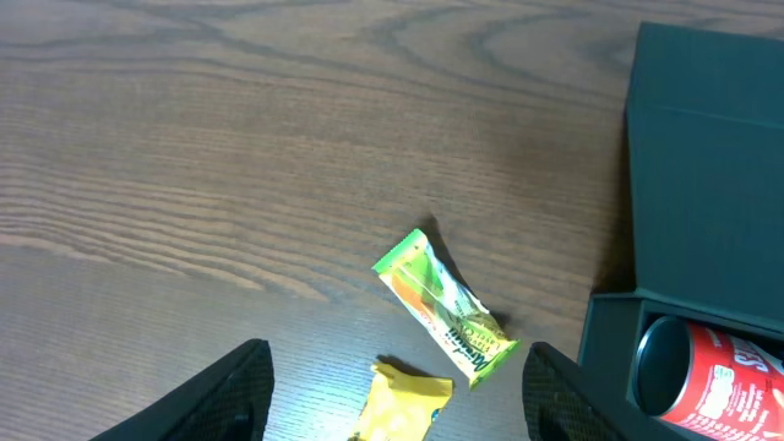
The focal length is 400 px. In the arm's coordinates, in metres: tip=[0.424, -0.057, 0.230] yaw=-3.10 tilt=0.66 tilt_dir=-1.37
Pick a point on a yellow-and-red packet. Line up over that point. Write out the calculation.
Yellow-and-red packet: pixel (439, 300)
Going straight down, the gripper lands at: (425, 320)
Error right in the picture ≈ 0.010 m
Error up in the picture ≈ 0.015 m
Picture right, in the arm's axes = (cos(yaw), sin(yaw)) = (cos(-3.10), sin(-3.10)) = (-0.999, -0.042)
Picture up, in the arm's axes = (-sin(yaw), cos(yaw)) = (0.042, -0.999)
Move = error right × picture right + error up × picture up = 0.010 × (-0.999, -0.042) + 0.015 × (0.042, -0.999) = (-0.009, -0.015) m
New position = tip + move = (0.424, -0.057) + (-0.009, -0.015) = (0.415, -0.072) m
Distance to move = √((-0.009)² + (-0.015)²) = 0.017 m
Lined up already (within 0.02 m)? 0.017 < 0.02, so yes
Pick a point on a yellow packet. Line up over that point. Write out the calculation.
Yellow packet: pixel (407, 397)
Going straight down, the gripper lands at: (425, 320)
Error right in the picture ≈ -0.014 m
Error up in the picture ≈ -0.055 m
Picture right, in the arm's axes = (cos(yaw), sin(yaw)) = (cos(-3.10), sin(-3.10)) = (-0.999, -0.042)
Picture up, in the arm's axes = (-sin(yaw), cos(yaw)) = (0.042, -0.999)
Move = error right × picture right + error up × picture up = -0.014 × (-0.999, -0.042) + (-0.055) × (0.042, -0.999) = (0.012, 0.056) m
New position = tip + move = (0.424, -0.057) + (0.012, 0.056) = (0.436, -0.001) m
Distance to move = √(0.012² + 0.056²) = 0.057 m
Lined up already (within 0.02 m)? 0.057 ≥ 0.02, so no
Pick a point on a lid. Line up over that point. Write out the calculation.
Lid: pixel (706, 90)
Going straight down, the gripper lands at: (425, 320)
Error right in the picture ≈ 0.232 m
Error up in the picture ≈ 0.189 m
Picture right, in the arm's axes = (cos(yaw), sin(yaw)) = (cos(-3.10), sin(-3.10)) = (-0.999, -0.042)
Picture up, in the arm's axes = (-sin(yaw), cos(yaw)) = (0.042, -0.999)
Move = error right × picture right + error up × picture up = 0.232 × (-0.999, -0.042) + 0.189 × (0.042, -0.999) = (-0.224, -0.199) m
New position = tip + move = (0.424, -0.057) + (-0.224, -0.199) = (0.200, -0.256) m
Distance to move = √((-0.224)² + (-0.199)²) = 0.300 m
Lined up already (within 0.02 m)? 0.300 ≥ 0.02, so no
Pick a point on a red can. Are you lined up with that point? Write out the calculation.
Red can: pixel (708, 379)
Going straight down, the gripper lands at: (425, 320)
Error right in the picture ≈ 0.167 m
Error up in the picture ≈ -0.029 m
Picture right, in the arm's axes = (cos(yaw), sin(yaw)) = (cos(-3.10), sin(-3.10)) = (-0.999, -0.042)
Picture up, in the arm's axes = (-sin(yaw), cos(yaw)) = (0.042, -0.999)
Move = error right × picture right + error up × picture up = 0.167 × (-0.999, -0.042) + (-0.029) × (0.042, -0.999) = (-0.168, 0.022) m
New position = tip + move = (0.424, -0.057) + (-0.168, 0.022) = (0.256, -0.035) m
Distance to move = √((-0.168)² + 0.022²) = 0.169 m
Lined up (within 0.02 m)? 0.169 ≥ 0.02, so no
